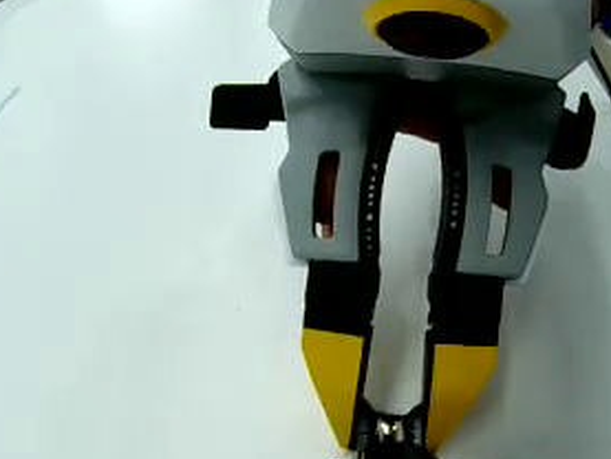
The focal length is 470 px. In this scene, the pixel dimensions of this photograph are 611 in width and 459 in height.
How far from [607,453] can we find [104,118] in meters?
0.395

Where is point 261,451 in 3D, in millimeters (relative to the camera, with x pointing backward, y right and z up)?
(-165, -19, -83)

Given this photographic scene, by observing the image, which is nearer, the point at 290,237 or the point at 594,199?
the point at 290,237

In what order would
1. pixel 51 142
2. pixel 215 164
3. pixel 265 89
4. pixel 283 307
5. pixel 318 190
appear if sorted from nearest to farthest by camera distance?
pixel 318 190 → pixel 265 89 → pixel 283 307 → pixel 215 164 → pixel 51 142

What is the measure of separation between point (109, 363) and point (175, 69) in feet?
0.910

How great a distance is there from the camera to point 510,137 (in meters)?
0.131

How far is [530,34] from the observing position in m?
0.083

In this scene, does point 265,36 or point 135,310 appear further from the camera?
point 265,36

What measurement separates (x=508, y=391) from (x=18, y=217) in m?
0.314

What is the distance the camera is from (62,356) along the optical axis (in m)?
0.204

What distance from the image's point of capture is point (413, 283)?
0.212 m

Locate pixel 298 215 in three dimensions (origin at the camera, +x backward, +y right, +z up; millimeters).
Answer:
(-150, -2, 5)

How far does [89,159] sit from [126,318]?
5.98 inches

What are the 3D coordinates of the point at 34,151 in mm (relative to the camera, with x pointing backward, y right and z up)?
(-337, -223, 76)

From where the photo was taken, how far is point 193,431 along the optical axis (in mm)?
173

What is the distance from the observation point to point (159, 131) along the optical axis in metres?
0.321

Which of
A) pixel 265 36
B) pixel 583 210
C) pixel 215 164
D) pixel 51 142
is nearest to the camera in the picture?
pixel 583 210

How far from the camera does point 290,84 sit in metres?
0.148

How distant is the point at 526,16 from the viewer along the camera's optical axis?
0.077 meters

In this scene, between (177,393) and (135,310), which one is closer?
(177,393)

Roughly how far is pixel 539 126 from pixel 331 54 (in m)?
0.065

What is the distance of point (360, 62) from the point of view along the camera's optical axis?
129 mm

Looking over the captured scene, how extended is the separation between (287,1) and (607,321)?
19.9 centimetres
